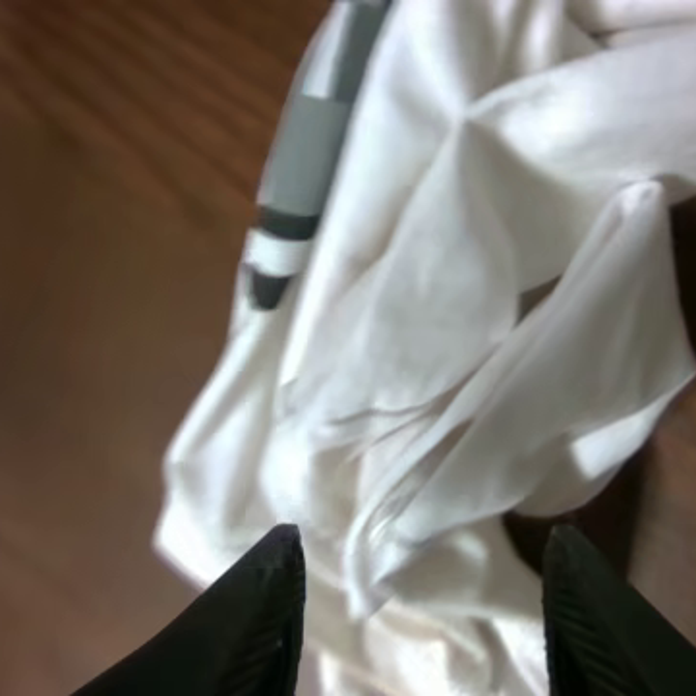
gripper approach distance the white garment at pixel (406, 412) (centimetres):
4.2
